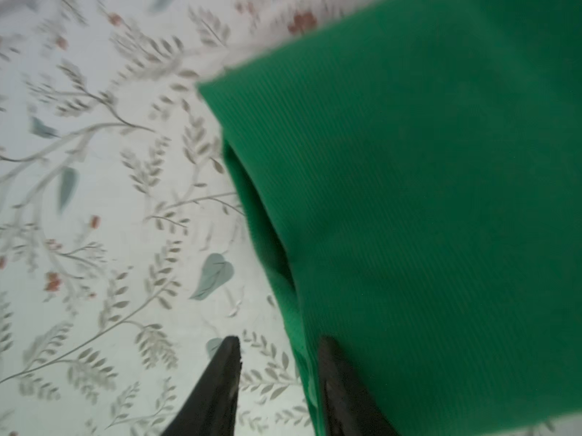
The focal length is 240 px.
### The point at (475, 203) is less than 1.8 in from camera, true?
No

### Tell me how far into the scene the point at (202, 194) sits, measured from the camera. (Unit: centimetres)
14.5 cm

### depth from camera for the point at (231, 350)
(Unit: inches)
3.3 in

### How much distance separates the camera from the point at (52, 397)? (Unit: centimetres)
16.1 cm

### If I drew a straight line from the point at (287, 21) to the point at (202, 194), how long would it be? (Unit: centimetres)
10.6 cm

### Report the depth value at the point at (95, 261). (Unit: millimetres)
156 mm

